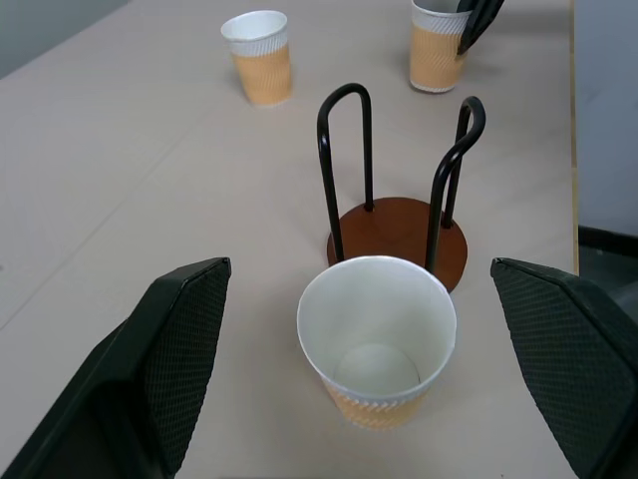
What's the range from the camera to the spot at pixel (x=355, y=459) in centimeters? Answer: 21.8
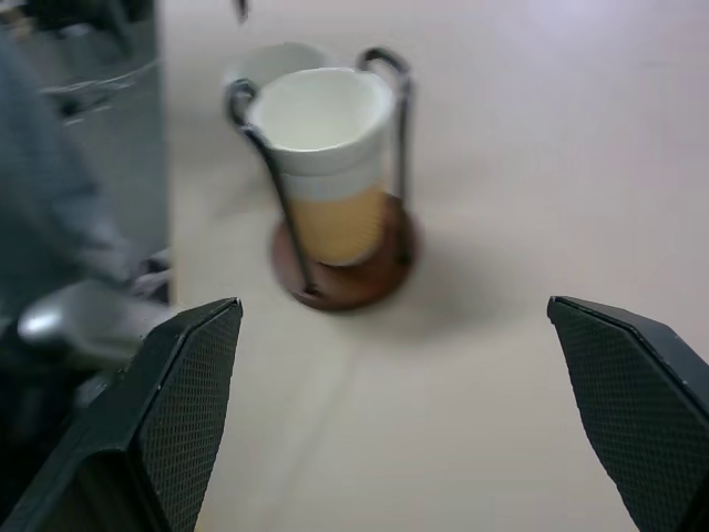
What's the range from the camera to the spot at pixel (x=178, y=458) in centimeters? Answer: 6.6
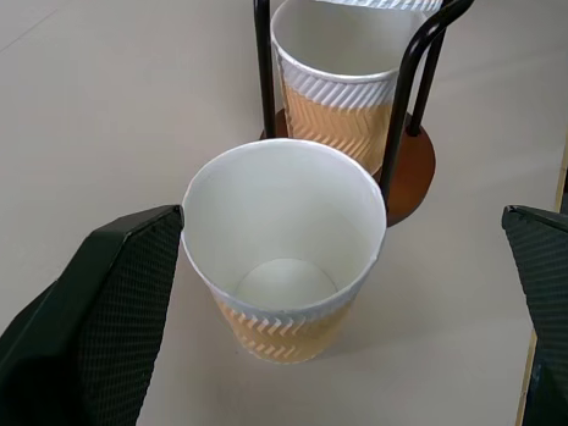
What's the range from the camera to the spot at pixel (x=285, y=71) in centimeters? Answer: 20.3
